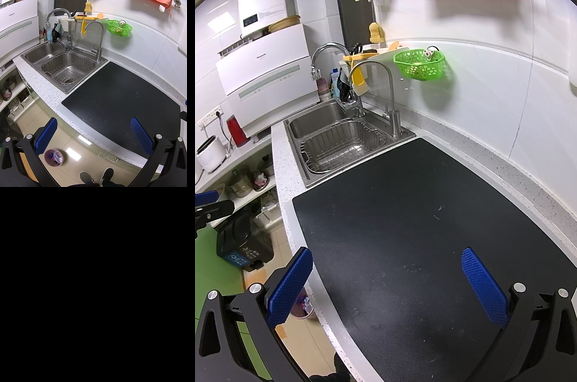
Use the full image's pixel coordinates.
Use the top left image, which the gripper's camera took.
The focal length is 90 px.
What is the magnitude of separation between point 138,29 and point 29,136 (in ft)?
2.075

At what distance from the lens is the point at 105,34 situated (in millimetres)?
536

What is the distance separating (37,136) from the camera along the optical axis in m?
0.065

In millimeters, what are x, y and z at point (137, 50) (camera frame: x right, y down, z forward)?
(288, -286, 479)

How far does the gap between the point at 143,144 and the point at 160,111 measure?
44.2 cm

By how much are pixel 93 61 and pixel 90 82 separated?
0.694ft

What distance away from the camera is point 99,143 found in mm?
274

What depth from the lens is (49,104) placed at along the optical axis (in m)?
0.343

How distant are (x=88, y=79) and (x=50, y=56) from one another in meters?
0.695

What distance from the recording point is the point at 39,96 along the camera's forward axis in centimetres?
37.0

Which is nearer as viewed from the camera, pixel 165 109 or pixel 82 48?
pixel 165 109

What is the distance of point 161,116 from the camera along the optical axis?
1.171ft

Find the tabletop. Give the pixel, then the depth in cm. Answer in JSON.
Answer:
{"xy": [39, 80], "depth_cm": 42.0}

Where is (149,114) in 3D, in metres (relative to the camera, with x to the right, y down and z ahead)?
(0.273, 0.102, 0.364)

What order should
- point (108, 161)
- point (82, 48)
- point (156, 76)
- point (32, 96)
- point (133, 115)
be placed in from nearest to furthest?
point (133, 115) → point (156, 76) → point (82, 48) → point (108, 161) → point (32, 96)

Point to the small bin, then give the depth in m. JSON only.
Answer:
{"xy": [53, 157], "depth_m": 0.723}

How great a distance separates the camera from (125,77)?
0.505 metres

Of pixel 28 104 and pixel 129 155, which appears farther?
pixel 28 104

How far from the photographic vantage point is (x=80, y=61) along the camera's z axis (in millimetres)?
640
